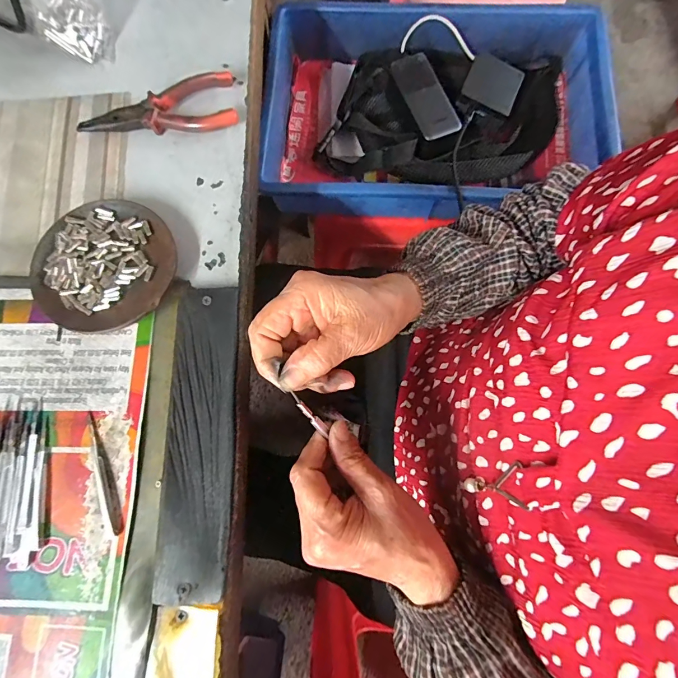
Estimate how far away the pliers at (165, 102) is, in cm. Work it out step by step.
Opposite edges: (76, 130), (237, 110)
Real size parallel to the image plane ≈ 15.1 cm
Size in pixels = √((237 - 76)² + (130 - 110)²) = 162 px
Focal length ≈ 360 px
Distance from the camera = focal length · real size / size in pixels = 360 · 15.1 / 162 = 33.6 cm
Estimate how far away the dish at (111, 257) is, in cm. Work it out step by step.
Opposite edges: (30, 265), (177, 265)
Real size parallel to the image plane ≈ 12.3 cm
Size in pixels = 177 - 30 = 147 px
Distance from the camera = focal length · real size / size in pixels = 360 · 12.3 / 147 = 30.1 cm
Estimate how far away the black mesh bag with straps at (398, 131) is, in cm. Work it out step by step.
Opposite edges: (337, 109), (558, 123)
Real size parallel to the image plane ≈ 31.4 cm
Size in pixels = √((558 - 337)² + (123 - 109)²) = 221 px
Distance from the camera = focal length · real size / size in pixels = 360 · 31.4 / 221 = 51.1 cm
